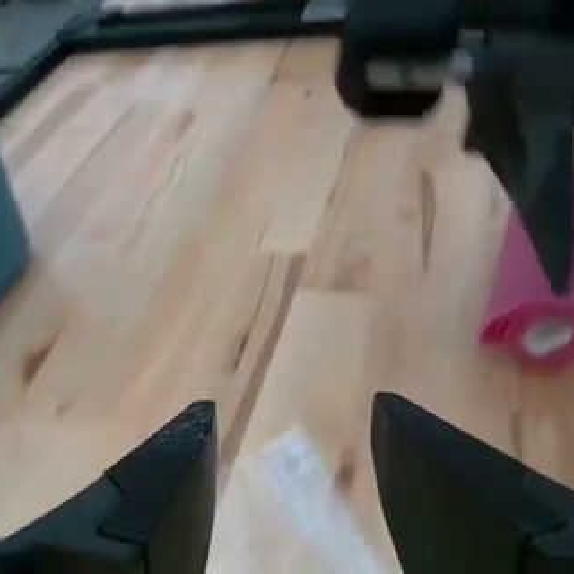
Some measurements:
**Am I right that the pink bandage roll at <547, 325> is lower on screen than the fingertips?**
No.

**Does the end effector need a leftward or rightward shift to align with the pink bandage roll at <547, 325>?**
Right.

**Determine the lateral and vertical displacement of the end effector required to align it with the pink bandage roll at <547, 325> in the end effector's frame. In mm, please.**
Right 131 mm, down 34 mm.

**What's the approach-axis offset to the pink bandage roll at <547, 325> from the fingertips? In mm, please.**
154 mm.

